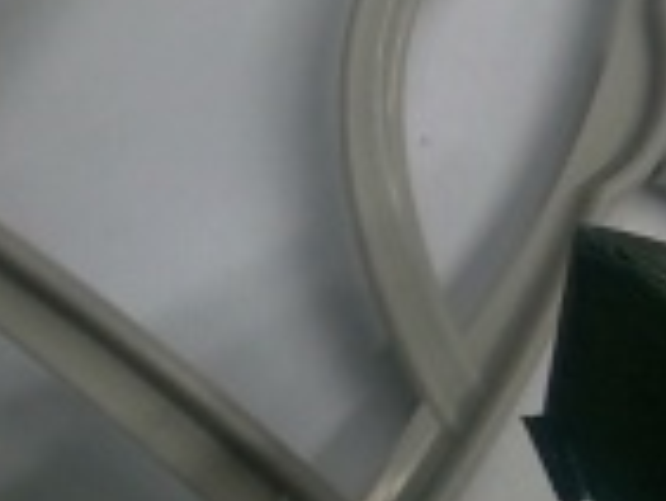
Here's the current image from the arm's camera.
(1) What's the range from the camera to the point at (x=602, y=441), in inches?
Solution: 3.9
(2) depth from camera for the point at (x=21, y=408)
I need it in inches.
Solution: 5.0
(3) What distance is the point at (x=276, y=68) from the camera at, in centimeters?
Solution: 16.2
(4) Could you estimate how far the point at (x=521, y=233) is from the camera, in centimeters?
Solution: 16.6
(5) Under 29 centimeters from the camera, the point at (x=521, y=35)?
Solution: Yes.
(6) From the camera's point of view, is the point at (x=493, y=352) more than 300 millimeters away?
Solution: No.
